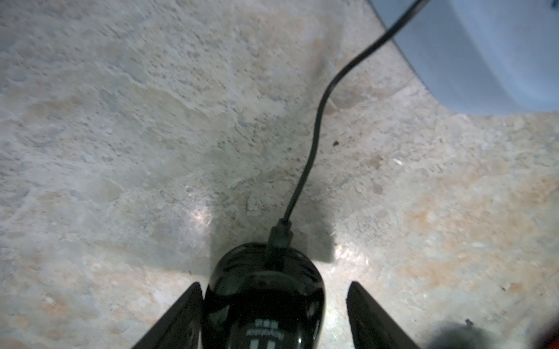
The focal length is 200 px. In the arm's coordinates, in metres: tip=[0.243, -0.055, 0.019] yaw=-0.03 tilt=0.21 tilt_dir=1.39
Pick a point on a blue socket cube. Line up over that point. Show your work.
Blue socket cube: pixel (484, 51)
Spot straight below the gripper: (275, 289)
Gap right in the image ≈ 0.061 m
Gap up in the image ≈ 0.092 m
Image right, in the arm's axes = (cos(yaw), sin(yaw)) = (cos(-0.03), sin(-0.03)) = (1.000, -0.030)
Image up, in the arm's axes = (-sin(yaw), cos(yaw)) = (0.030, 1.000)
Move = gap right · image right + gap up · image up = 0.061 · (1.000, -0.030) + 0.092 · (0.030, 1.000) = (0.064, 0.090) m
Target = tip + move = (0.243, -0.055) + (0.064, 0.090) = (0.307, 0.035) m
Distance to move = √(0.064² + 0.090²) = 0.110 m
Lined up before moving (within 0.02 m)? 0.110 ≥ 0.02, so no
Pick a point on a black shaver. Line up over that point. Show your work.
Black shaver: pixel (262, 301)
Spot straight below the gripper: (275, 289)
Gap right in the image ≈ -0.005 m
Gap up in the image ≈ 0.013 m (measured parallel to the ground, though from here the point appears below the landing spot)
Image right, in the arm's axes = (cos(yaw), sin(yaw)) = (cos(-0.03), sin(-0.03)) = (1.000, -0.030)
Image up, in the arm's axes = (-sin(yaw), cos(yaw)) = (0.030, 1.000)
Move = gap right · image right + gap up · image up = -0.005 · (1.000, -0.030) + 0.013 · (0.030, 1.000) = (-0.005, 0.013) m
Target = tip + move = (0.243, -0.055) + (-0.005, 0.013) = (0.238, -0.042) m
Distance to move = √((-0.005)² + 0.013²) = 0.014 m
Lined up before moving (within 0.02 m)? 0.014 < 0.02, so yes
